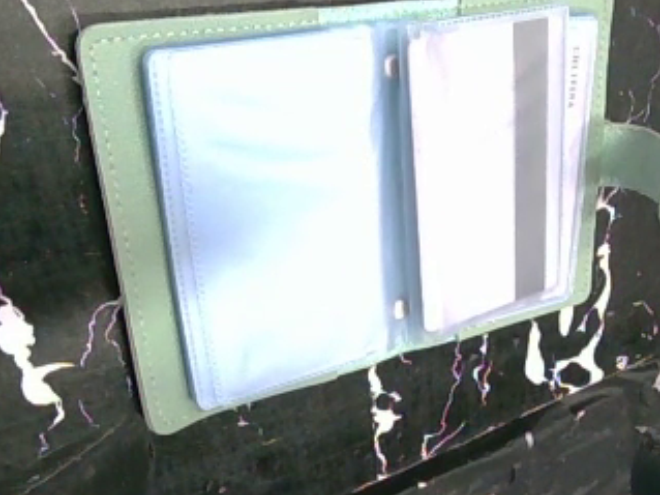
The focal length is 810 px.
Depth of point [294, 268] from the viewer? A rough figure will do.
22 cm

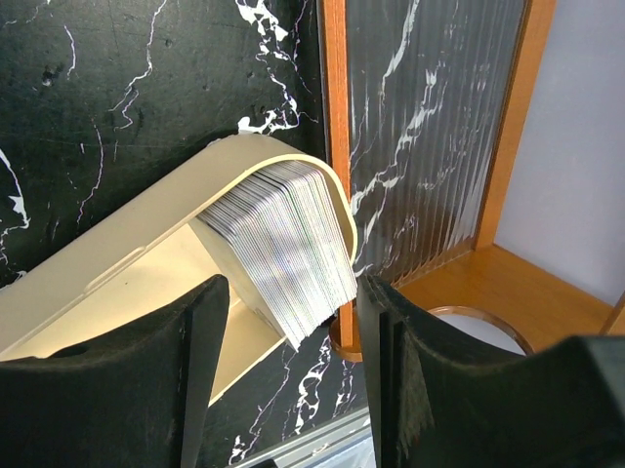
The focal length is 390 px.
Depth of point [306, 297] from the viewer? A rough figure will do.
18 cm

